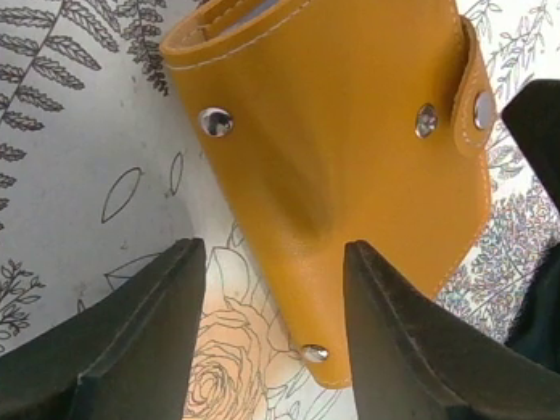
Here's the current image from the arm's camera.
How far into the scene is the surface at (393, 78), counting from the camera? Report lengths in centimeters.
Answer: 15.6
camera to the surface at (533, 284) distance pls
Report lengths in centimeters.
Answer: 29.3
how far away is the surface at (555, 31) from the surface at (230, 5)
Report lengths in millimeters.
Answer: 162
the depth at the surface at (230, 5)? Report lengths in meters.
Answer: 0.136
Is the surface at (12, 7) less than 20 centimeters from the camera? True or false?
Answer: true
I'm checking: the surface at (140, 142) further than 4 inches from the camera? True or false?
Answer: true
